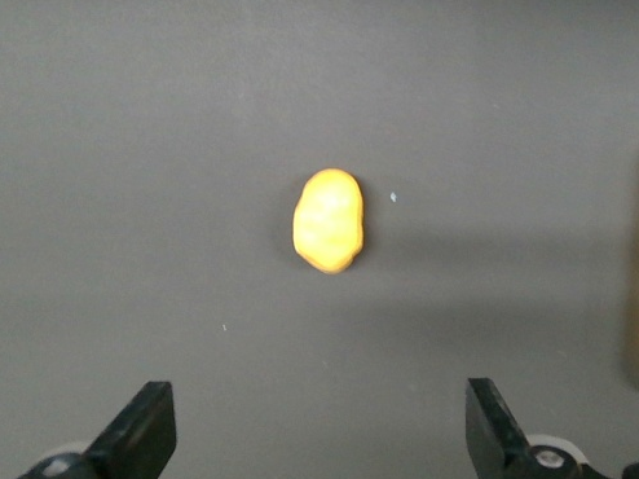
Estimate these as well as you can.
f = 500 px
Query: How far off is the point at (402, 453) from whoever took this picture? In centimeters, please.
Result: 53.2cm.
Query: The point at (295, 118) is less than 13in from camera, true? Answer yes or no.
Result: No.
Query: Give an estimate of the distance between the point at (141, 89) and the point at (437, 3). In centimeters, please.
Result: 28.8cm.
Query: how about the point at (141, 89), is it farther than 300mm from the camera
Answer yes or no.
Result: Yes.
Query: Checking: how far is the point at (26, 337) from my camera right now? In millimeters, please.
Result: 552mm.
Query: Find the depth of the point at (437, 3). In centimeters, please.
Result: 43.7cm.
